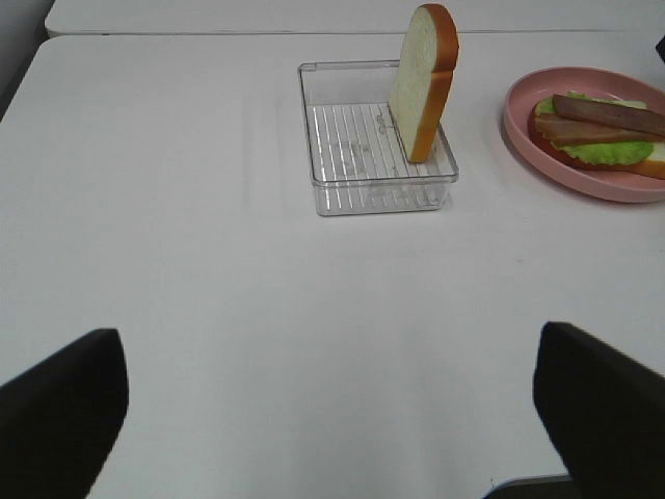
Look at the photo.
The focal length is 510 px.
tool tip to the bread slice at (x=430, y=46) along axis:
38.2 centimetres
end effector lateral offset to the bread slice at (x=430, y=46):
right by 9.5 centimetres
